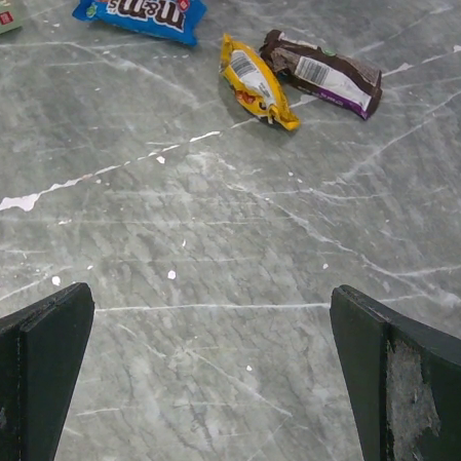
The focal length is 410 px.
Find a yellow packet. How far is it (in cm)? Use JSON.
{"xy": [254, 82], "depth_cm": 36.7}
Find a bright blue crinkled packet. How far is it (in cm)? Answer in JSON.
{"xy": [155, 17], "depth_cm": 40.8}
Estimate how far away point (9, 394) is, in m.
0.09
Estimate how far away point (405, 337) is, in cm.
9.4
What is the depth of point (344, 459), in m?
0.29
